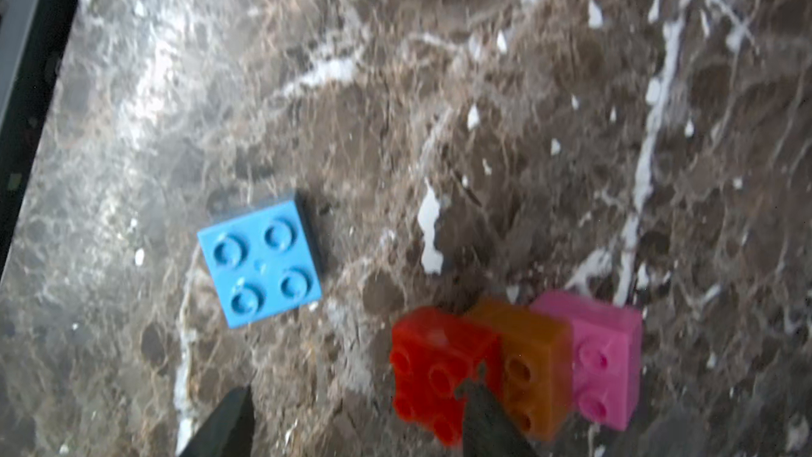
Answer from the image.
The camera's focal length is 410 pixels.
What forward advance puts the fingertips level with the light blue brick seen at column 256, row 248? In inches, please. 1.7 inches in the pointing direction.
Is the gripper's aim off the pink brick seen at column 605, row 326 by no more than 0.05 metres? no
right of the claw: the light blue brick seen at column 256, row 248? no
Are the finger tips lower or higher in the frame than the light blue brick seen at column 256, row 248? The finger tips are lower in the frame.
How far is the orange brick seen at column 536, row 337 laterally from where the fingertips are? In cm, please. Looks like 5.9 centimetres to the right.
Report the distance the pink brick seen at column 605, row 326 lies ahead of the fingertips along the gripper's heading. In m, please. About 0.036 metres along the axis.
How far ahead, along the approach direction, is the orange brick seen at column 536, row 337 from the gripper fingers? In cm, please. Approx. 3.4 centimetres.
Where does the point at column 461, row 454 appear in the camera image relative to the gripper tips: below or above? The point at column 461, row 454 appears below the gripper tips in the camera image.
